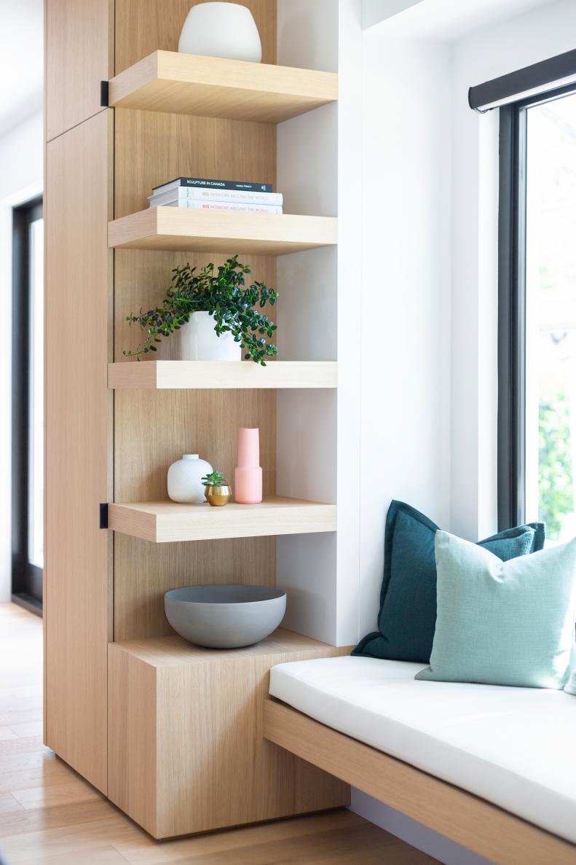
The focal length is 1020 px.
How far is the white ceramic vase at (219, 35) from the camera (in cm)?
277.0
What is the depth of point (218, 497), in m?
2.787
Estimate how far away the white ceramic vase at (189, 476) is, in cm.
285.5
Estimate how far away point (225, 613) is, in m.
2.732
